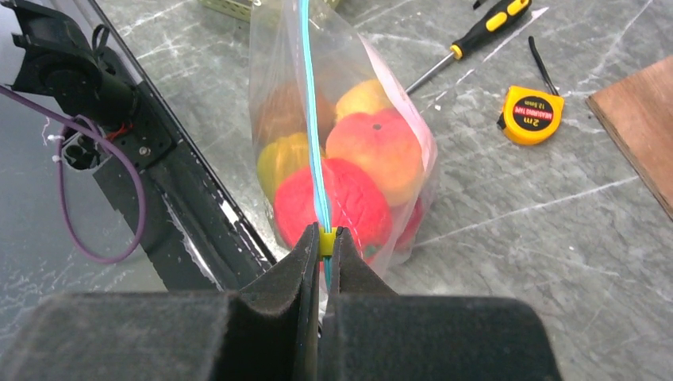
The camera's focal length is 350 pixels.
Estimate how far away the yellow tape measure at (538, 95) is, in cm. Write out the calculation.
Physical size ≈ 5.4 cm
Opposite edges: (512, 85), (563, 105)
Size in the image = √((563 - 512)² + (105 - 85)²) = 55 px
Distance = focal length × physical size / size in the image = 350 × 5.4 / 55 = 34.4 cm
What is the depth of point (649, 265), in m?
0.328
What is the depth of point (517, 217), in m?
0.358
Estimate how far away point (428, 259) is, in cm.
36.4
